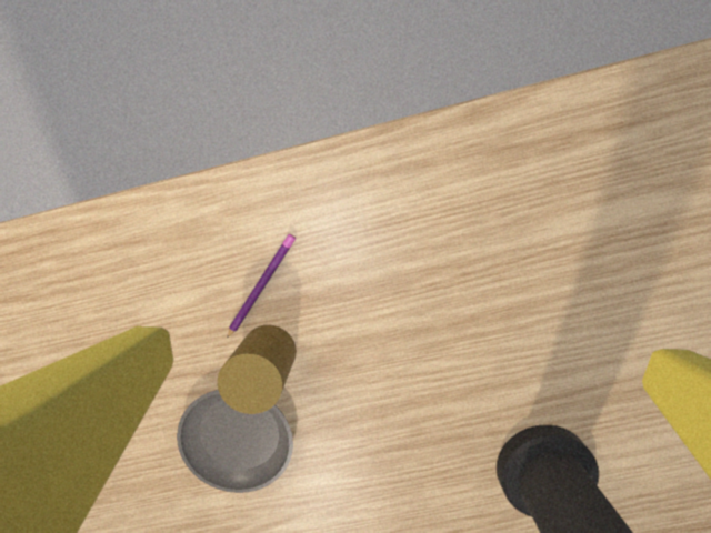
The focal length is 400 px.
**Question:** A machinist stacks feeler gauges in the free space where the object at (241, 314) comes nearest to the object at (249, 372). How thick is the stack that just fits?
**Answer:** approximately 0.9 cm

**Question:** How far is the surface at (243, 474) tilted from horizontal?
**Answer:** approximately 35 deg

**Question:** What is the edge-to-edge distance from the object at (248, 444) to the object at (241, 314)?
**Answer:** approximately 4.5 cm

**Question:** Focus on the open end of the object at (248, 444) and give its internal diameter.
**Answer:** approximately 10.2 cm

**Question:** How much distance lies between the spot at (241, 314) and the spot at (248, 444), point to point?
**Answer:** approximately 13.3 cm

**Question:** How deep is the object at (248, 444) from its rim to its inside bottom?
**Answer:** approximately 1.3 cm

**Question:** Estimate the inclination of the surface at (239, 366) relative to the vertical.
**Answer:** approximately 90 deg

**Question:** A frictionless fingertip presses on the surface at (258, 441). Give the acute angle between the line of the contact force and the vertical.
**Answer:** approximately 0 deg

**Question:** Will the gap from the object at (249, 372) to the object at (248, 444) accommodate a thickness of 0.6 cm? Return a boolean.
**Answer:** true

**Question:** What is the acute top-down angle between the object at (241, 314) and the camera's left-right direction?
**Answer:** approximately 56 deg

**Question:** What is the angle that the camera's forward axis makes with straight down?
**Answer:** approximately 12 deg

